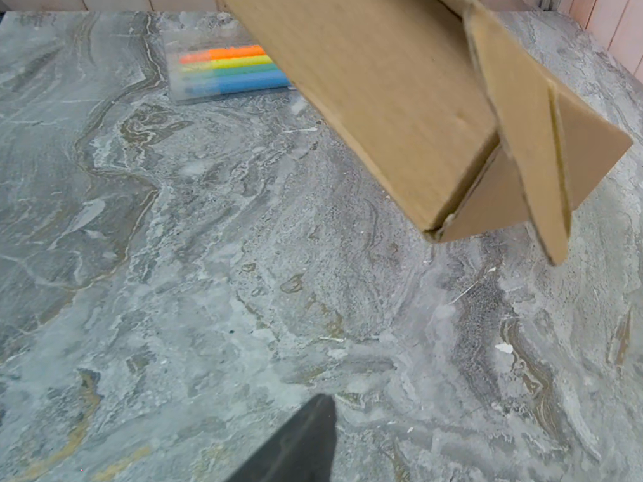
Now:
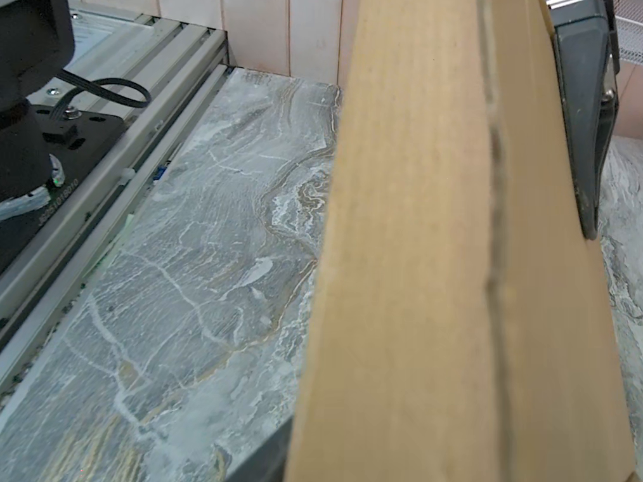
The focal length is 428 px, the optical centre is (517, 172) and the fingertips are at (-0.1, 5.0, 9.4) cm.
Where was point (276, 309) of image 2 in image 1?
[119, 242]
